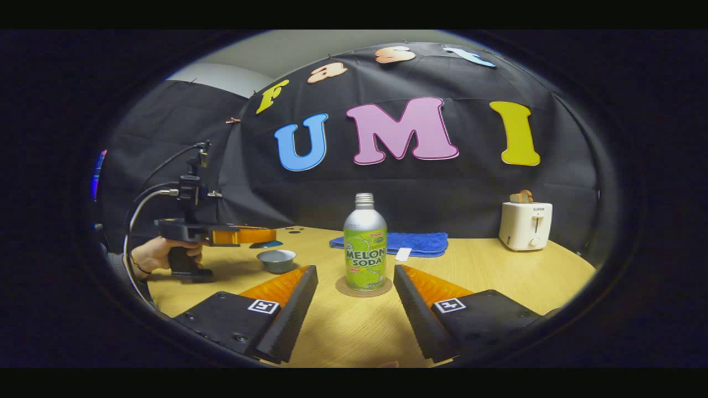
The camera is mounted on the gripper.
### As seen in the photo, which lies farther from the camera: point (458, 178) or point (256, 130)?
Point (256, 130), I'd say.

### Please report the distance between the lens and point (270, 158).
Roughly 731 millimetres from the viewpoint.

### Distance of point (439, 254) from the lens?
378 millimetres, roughly.

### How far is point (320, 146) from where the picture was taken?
Close to 636 millimetres.

